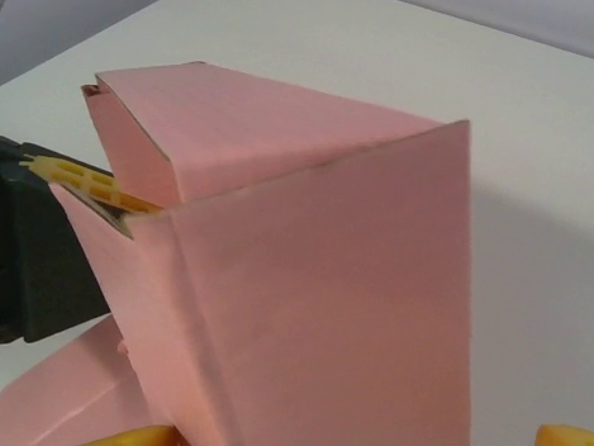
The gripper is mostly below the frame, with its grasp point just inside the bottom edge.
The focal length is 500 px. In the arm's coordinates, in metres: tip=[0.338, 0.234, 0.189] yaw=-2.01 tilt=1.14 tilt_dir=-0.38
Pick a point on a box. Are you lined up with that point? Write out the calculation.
Box: at (329, 309)
Spot straight below the gripper: (360, 444)
Offset right in the picture ≈ 0.001 m
Offset up in the picture ≈ 0.008 m
Picture right, in the arm's axes = (cos(yaw), sin(yaw)) = (cos(-2.01), sin(-2.01)) = (-0.425, -0.905)
Picture up, in the arm's axes = (-sin(yaw), cos(yaw)) = (0.905, -0.425)
Move = offset right × picture right + offset up × picture up = 0.001 × (-0.425, -0.905) + 0.008 × (0.905, -0.425) = (0.007, -0.004) m
New position = tip + move = (0.338, 0.234) + (0.007, -0.004) = (0.345, 0.230) m
Length of the move = √(0.007² + (-0.004)²) = 0.008 m
Lined up (within 0.02 m)? 0.008 < 0.02, so yes
